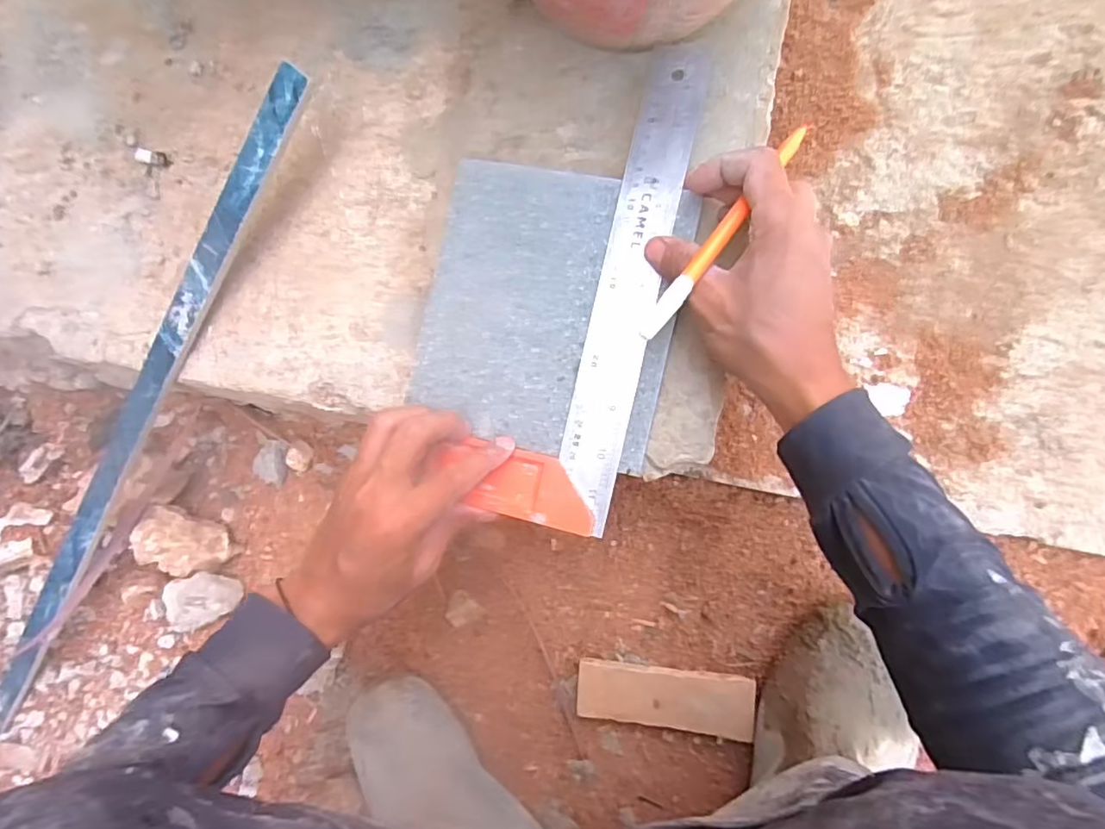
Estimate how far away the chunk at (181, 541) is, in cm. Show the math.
Edges: (134, 527), (226, 561)
Physical size ≈ 9.0 cm
Size in pixels = √((226 - 134)² + (561 - 527)²) = 98 px
Focal length ≈ 590 px
Depth = focal length · physical size / size in pixels = 590 · 9.0 / 98 = 54.2 cm
